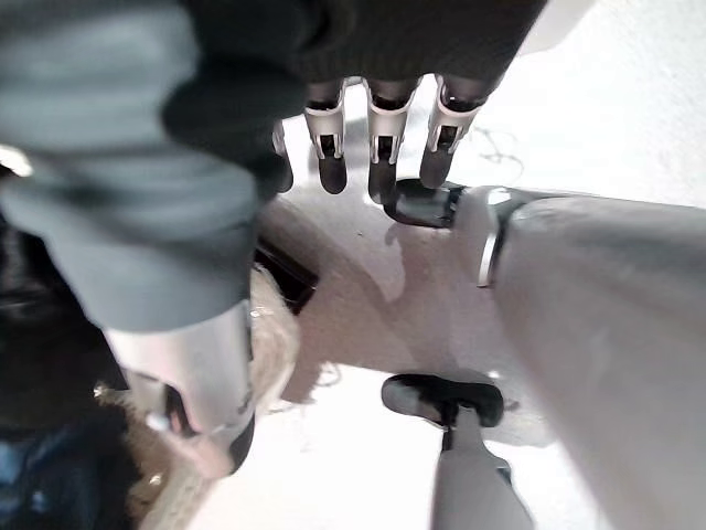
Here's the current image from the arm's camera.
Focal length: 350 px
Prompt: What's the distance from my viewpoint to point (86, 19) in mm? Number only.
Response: 45

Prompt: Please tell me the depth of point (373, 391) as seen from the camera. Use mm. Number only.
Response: 656

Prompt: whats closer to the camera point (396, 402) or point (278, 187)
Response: point (278, 187)

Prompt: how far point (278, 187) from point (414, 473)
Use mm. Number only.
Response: 725

